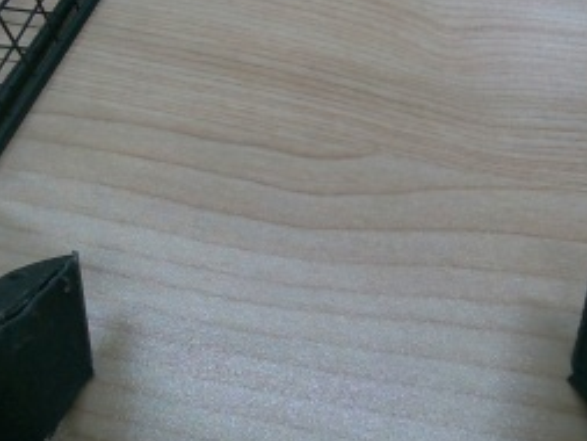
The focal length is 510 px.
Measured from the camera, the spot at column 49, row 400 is 71 millimeters away.
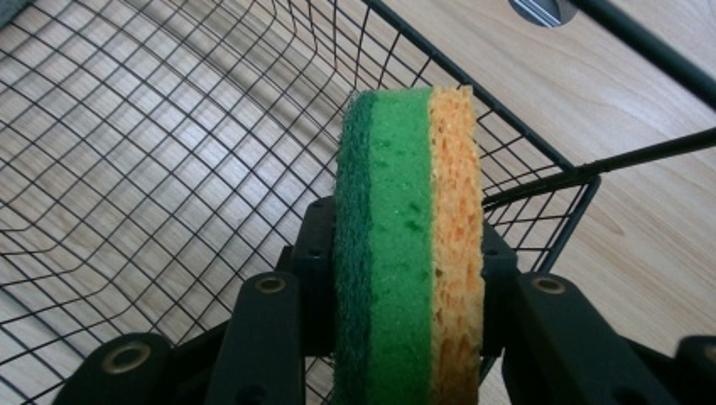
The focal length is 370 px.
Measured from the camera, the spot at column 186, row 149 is 168 millimeters away.
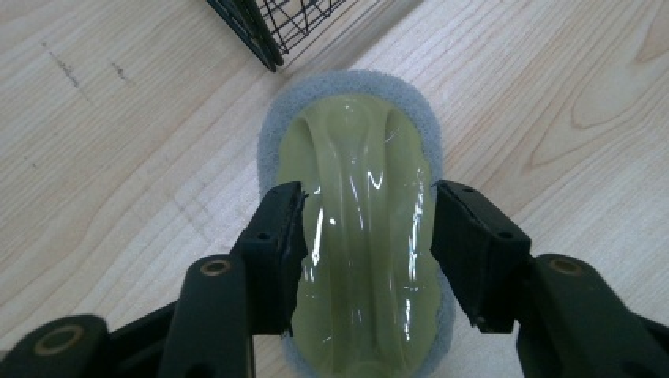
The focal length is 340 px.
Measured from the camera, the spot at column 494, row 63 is 162 millimeters away.
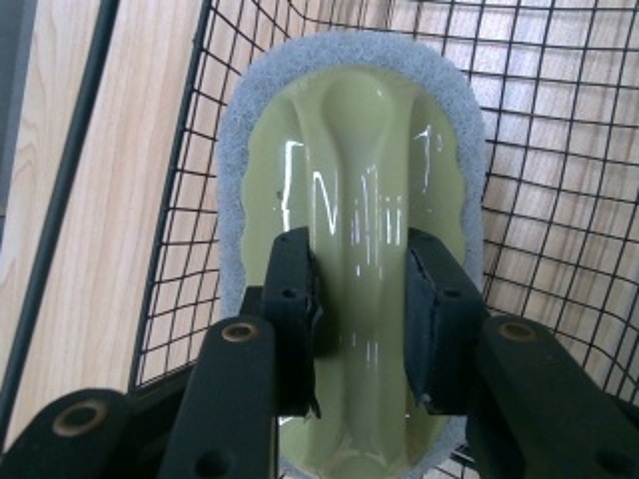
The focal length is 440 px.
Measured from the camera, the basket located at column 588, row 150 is 160 millimeters away.
